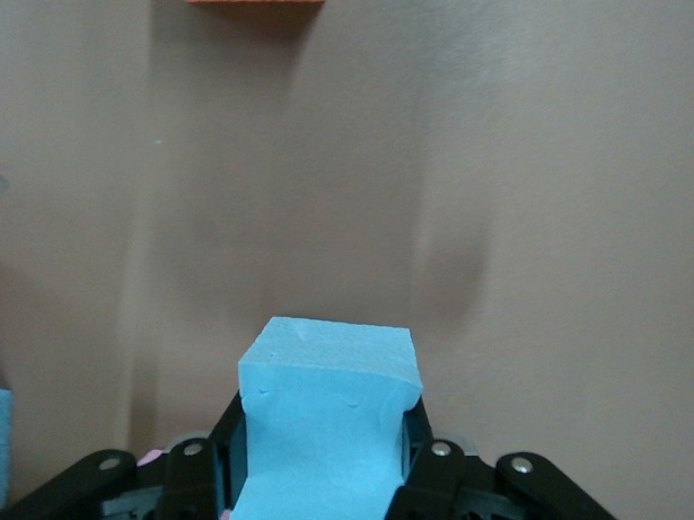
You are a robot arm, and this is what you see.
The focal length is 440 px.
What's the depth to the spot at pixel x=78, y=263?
20.0 cm, roughly.

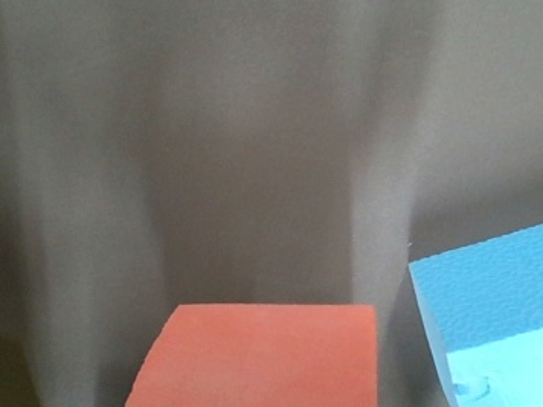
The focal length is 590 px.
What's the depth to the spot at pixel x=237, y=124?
20.7 cm, roughly.

